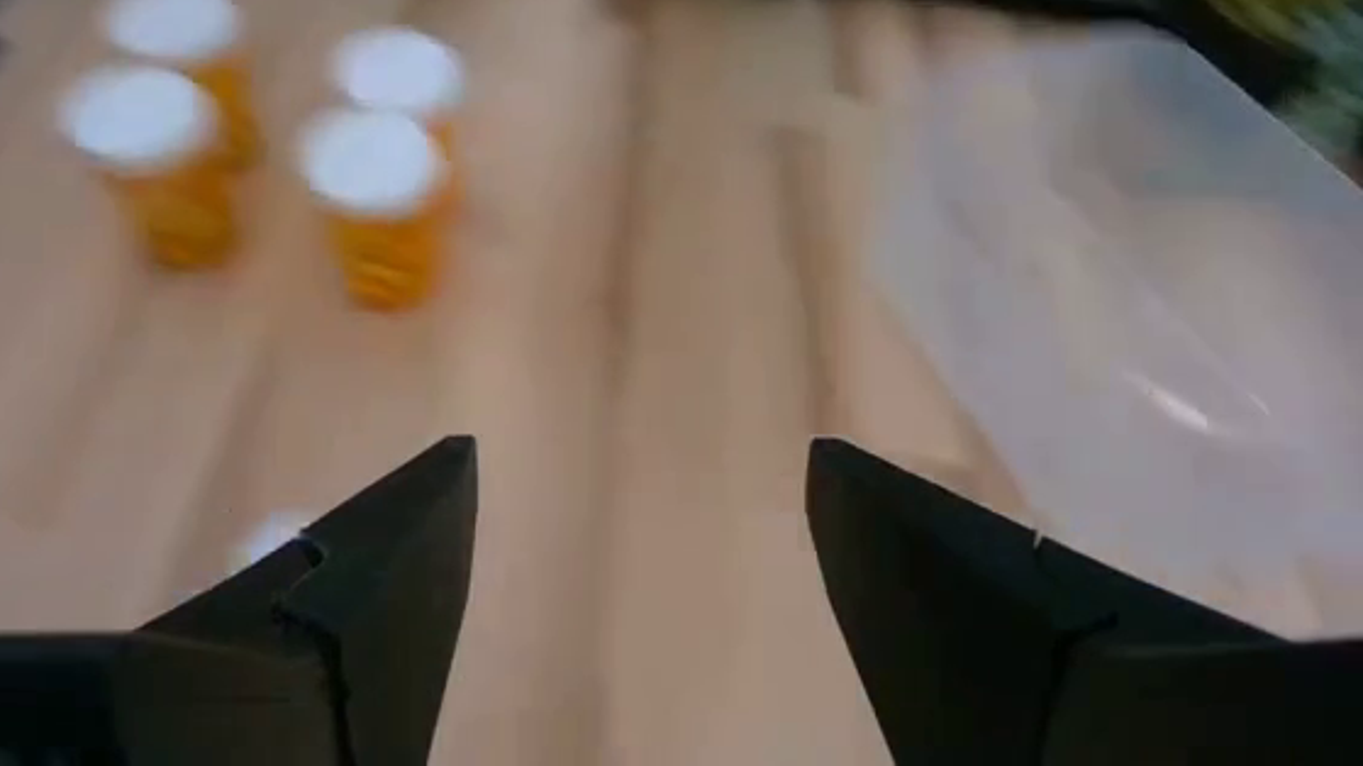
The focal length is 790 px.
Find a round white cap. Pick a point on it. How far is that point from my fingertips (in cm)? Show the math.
Where the fingertips would meet: at (653, 466), depth ≈ 10.9 cm
Round white cap: at (396, 67), depth ≈ 29.3 cm
Ahead = object depth − fingertip depth = 29.3 − 10.9 = 18.4 cm
Right of the fingertips ≈ -7.7 cm
Down from the fingertips ≈ -11.7 cm
Distance = √(ahead² + right² + down²) = √(18.4² + (-7.7)² + (-11.7)²) = 23.1 cm
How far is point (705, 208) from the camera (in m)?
0.359
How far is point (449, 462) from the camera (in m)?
0.095
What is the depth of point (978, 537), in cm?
7.5
